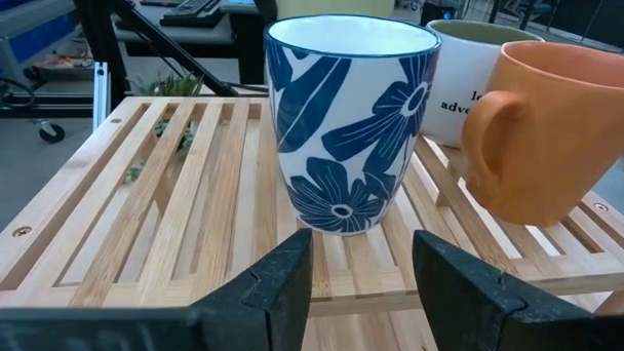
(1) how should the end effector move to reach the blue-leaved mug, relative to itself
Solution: left 0 centimeters; up 3 centimeters; forward 5 centimeters
